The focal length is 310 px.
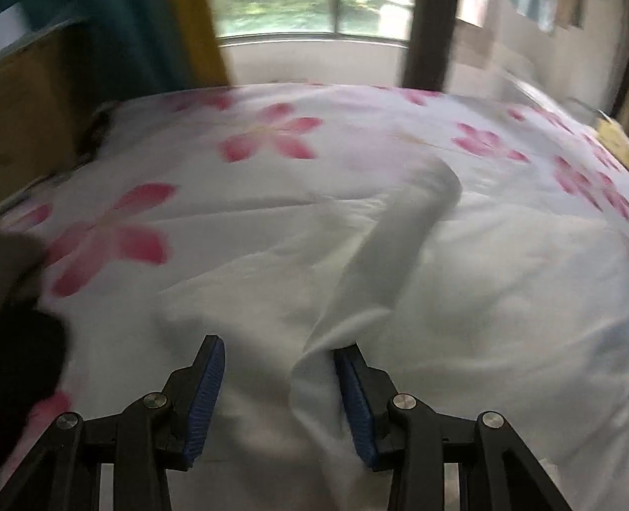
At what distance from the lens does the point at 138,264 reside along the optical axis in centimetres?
15.1

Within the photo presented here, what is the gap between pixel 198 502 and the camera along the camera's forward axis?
8.6cm

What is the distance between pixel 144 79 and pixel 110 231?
0.715 ft

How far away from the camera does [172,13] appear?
20.8 cm

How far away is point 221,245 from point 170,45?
24.5cm

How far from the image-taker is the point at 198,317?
0.446 ft

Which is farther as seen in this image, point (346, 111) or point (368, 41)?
point (368, 41)

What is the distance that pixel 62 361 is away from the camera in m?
0.109

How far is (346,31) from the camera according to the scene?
1.485 meters

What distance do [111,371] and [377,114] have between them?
315 mm

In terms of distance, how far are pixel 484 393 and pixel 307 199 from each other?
0.506 feet

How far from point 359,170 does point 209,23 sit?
0.214 m

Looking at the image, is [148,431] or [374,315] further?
[374,315]

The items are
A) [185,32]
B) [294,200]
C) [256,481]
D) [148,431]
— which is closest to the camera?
[148,431]

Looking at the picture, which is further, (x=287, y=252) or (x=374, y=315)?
(x=287, y=252)

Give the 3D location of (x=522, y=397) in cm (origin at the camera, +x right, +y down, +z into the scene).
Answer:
(11.3, 7.3, 12.3)

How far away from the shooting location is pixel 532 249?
0.194m

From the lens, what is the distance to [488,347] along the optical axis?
0.462 feet

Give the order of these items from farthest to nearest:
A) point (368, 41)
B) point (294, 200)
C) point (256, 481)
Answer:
1. point (368, 41)
2. point (294, 200)
3. point (256, 481)

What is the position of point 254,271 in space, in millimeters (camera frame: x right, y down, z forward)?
(-31, 8, 156)

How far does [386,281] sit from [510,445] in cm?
8.4

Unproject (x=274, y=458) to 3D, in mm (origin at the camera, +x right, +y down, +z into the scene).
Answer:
(-14, 79, 101)

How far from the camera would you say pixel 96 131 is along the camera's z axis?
0.742ft
